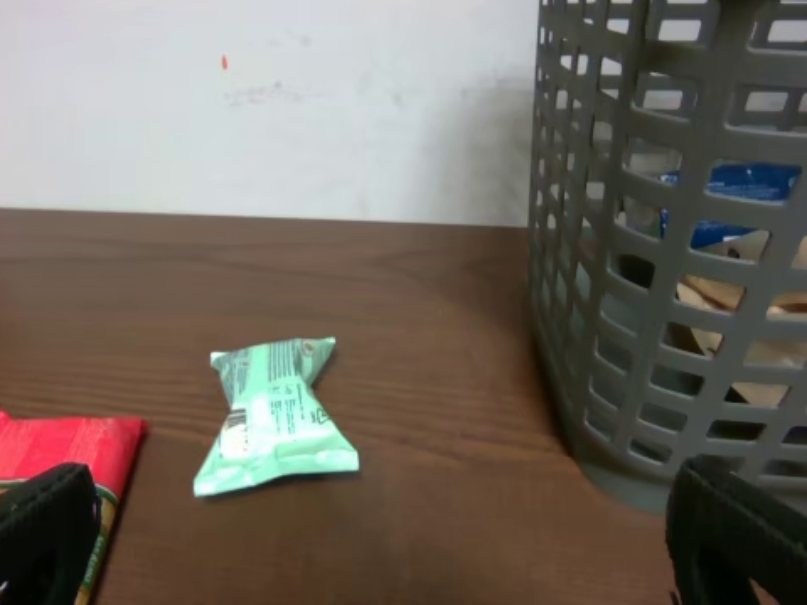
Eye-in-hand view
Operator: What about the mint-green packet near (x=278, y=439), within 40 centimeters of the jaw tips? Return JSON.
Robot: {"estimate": true}
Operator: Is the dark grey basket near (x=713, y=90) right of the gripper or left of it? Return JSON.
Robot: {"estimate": "right"}
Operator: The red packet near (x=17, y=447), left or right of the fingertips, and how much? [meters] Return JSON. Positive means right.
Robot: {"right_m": -0.184}
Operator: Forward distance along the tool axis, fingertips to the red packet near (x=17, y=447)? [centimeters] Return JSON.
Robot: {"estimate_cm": 16.1}
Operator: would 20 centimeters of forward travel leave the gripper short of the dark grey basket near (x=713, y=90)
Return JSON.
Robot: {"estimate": false}
